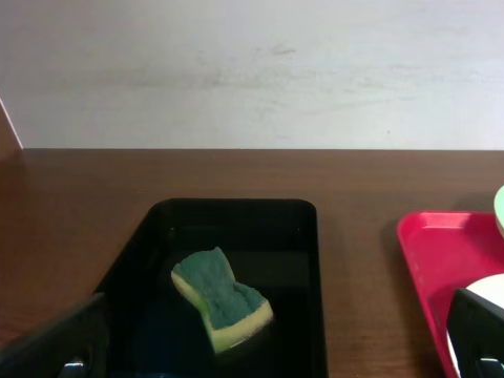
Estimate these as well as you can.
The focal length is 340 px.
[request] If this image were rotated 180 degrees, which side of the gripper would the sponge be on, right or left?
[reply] right
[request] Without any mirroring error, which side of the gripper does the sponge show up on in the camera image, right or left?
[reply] left
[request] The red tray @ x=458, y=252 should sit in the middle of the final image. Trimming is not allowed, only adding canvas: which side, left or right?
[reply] right
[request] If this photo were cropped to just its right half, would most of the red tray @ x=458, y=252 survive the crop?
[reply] yes
